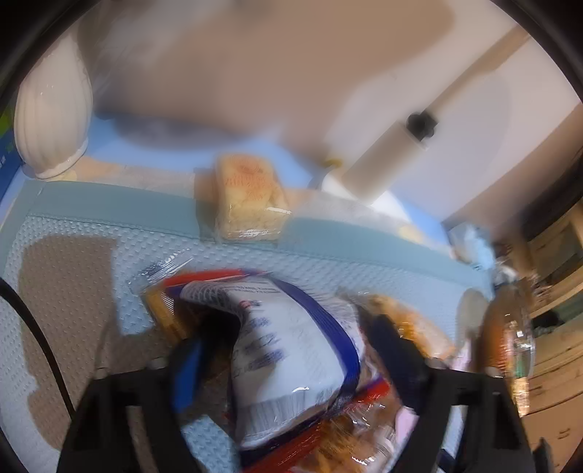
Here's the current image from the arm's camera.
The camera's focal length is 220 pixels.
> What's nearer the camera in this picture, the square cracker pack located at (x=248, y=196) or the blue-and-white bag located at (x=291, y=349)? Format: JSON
{"estimate": "blue-and-white bag"}
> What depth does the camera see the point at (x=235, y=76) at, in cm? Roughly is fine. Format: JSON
{"estimate_cm": 18}
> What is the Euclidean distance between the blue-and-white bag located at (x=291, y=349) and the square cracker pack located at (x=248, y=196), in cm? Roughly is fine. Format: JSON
{"estimate_cm": 11}
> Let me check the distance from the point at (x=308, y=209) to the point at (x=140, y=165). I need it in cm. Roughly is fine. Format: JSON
{"estimate_cm": 17}
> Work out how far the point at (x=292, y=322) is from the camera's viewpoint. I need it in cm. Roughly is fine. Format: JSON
{"estimate_cm": 8}
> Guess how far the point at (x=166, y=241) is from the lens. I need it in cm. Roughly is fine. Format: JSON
{"estimate_cm": 14}
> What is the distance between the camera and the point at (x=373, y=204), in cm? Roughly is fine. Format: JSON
{"estimate_cm": 26}
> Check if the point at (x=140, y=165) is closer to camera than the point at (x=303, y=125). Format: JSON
{"estimate": true}
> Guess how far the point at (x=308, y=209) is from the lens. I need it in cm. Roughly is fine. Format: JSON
{"estimate_cm": 20}
